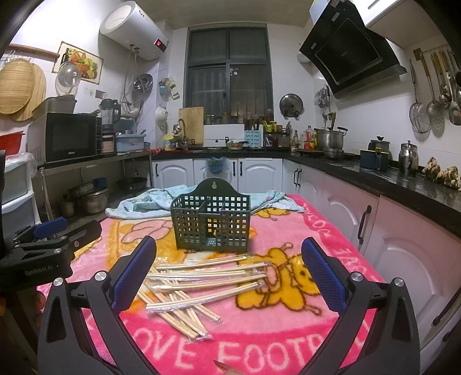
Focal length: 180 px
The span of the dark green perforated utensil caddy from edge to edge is seven inches.
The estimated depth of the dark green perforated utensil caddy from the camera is fifteen inches.
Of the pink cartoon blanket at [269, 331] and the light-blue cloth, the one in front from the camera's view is the pink cartoon blanket.
